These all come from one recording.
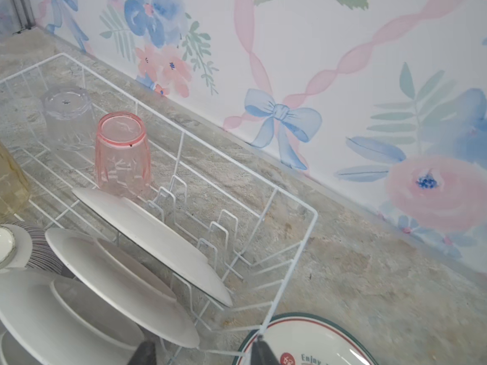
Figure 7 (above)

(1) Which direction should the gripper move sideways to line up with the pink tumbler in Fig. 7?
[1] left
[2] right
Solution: 1
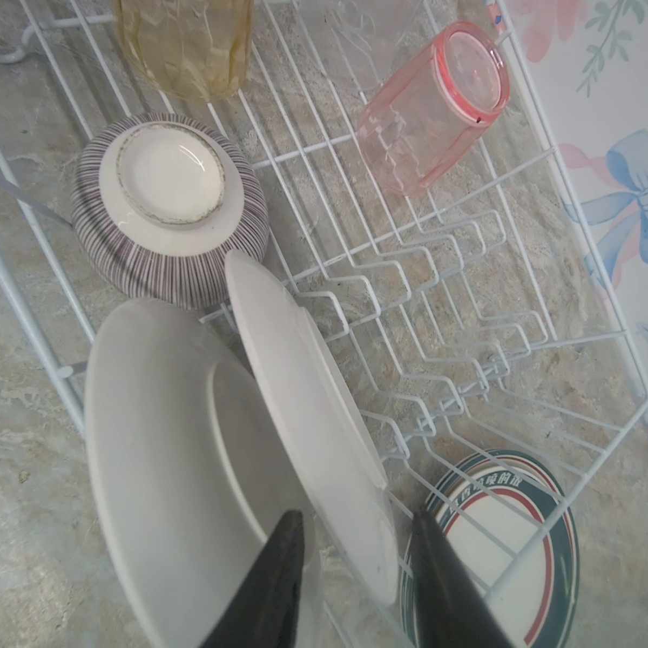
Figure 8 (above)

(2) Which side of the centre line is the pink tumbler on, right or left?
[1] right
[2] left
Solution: 1
